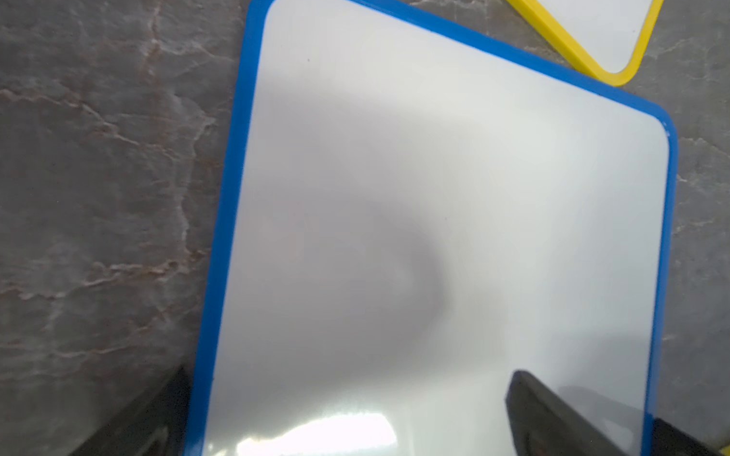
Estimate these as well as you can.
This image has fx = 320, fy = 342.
<question>Checking: how far is the spot at pixel (366, 439) from my camera right now? [cm]</question>
<answer>11.9 cm</answer>
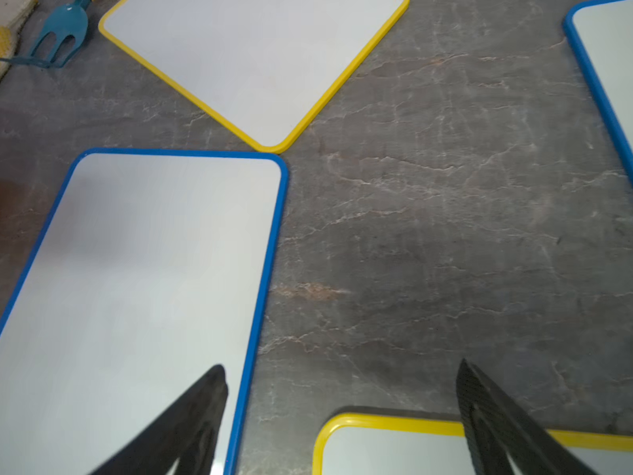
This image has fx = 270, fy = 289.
<question>Checking: how far is the spot at pixel (249, 32) from my camera right now? [cm]</question>
<answer>28.4 cm</answer>
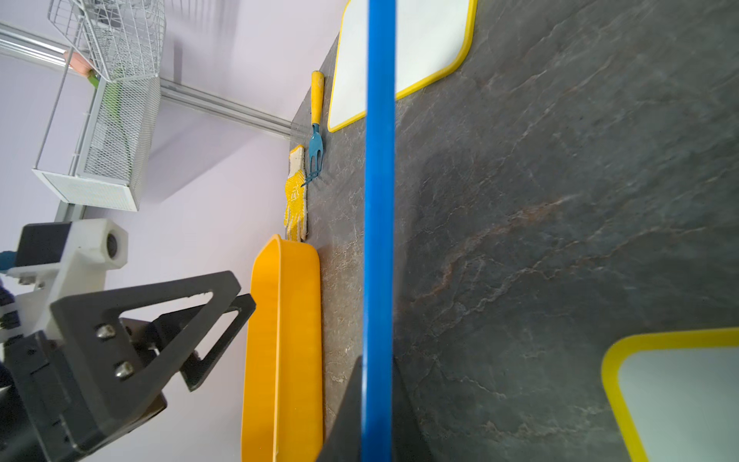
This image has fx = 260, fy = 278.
<question>Checking: how far is the spot at pixel (612, 84) from my camera right now? [cm]</question>
<answer>13.3 cm</answer>
